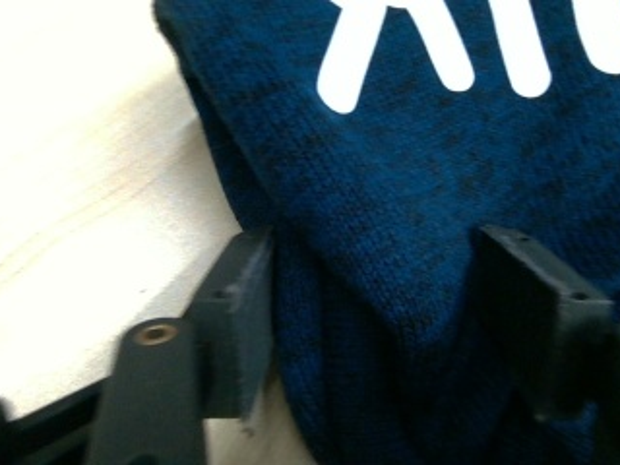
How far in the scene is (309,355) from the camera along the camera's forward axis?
0.088 m

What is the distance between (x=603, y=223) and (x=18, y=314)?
0.472ft

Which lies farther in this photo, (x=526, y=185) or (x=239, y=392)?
(x=526, y=185)

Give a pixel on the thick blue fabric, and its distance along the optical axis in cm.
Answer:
(514, 146), 11.0 cm

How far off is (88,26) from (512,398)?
0.513 feet

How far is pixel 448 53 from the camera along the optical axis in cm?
10.7

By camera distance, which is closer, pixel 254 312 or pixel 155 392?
pixel 155 392

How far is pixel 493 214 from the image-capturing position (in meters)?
0.102

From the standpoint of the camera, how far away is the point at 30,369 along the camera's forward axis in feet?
0.321

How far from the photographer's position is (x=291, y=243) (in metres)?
0.094

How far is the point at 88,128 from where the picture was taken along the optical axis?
0.122 metres

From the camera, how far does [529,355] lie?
74 millimetres

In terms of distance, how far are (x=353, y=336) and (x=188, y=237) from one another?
5.4 cm

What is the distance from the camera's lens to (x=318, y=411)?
0.086 metres

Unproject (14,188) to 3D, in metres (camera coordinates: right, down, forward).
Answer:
(-0.075, -0.011, 0.112)

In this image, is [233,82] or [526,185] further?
[526,185]

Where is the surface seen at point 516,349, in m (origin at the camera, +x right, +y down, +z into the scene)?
(0.040, 0.023, 0.078)
